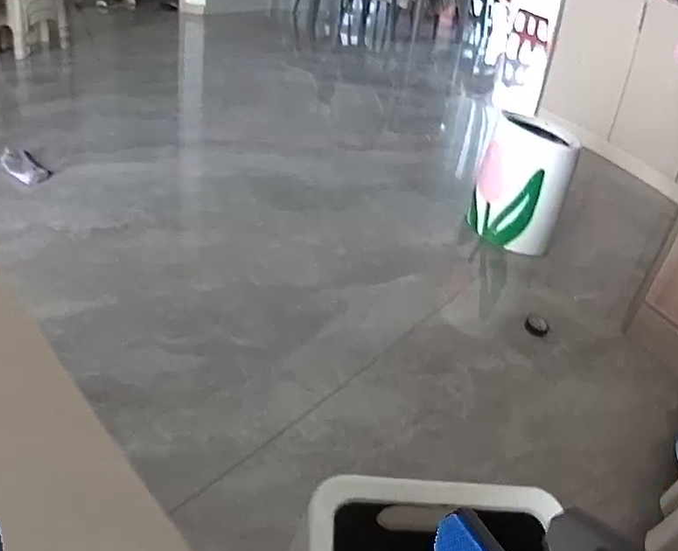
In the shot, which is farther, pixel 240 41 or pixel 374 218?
pixel 240 41

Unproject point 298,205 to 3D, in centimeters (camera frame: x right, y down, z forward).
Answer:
(-8.6, -15.6, 120.4)

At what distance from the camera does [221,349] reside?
0.794 meters

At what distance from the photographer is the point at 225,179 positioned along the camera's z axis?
125.5cm

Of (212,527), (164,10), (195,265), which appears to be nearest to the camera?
(212,527)

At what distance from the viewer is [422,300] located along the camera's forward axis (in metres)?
0.995

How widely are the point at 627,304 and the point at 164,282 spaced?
103.0 cm

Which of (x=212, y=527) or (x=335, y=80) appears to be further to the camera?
(x=335, y=80)

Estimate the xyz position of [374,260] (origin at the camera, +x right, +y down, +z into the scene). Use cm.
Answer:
(7.2, -3.1, 107.6)

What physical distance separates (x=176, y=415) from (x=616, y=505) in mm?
666

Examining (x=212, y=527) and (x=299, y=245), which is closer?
(x=212, y=527)

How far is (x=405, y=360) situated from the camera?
85.0cm

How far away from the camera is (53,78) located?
1.885 meters

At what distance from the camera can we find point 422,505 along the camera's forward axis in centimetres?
34.9

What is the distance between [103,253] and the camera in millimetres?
943

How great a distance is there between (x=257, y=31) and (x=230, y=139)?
1.789 metres

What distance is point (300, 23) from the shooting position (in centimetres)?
339.6

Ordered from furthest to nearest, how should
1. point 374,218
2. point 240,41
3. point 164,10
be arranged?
point 164,10
point 240,41
point 374,218

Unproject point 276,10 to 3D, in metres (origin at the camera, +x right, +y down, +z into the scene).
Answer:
(-0.354, -2.009, 3.692)

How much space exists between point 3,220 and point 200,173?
1.572 feet

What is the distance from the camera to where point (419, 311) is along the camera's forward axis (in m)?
0.961

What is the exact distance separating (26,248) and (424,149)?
121.6 cm

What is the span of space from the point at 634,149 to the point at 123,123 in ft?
6.498
